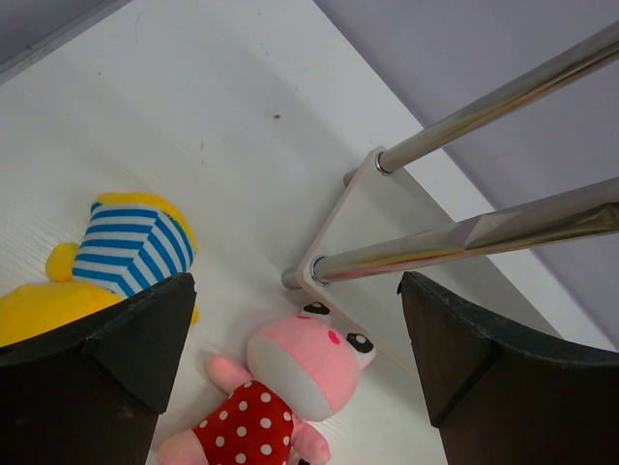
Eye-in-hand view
With respect to the gripper tips, the lateral displacement of the blue-striped shirt @ (131, 243) is 12.3 cm left.
The gap between the jaw tips and the red dotted shirt @ (249, 426) is about 21.1 cm.
Moving straight along its axis, the tool tip reaches the level of the blue-striped shirt @ (131, 243) after 8.5 cm.
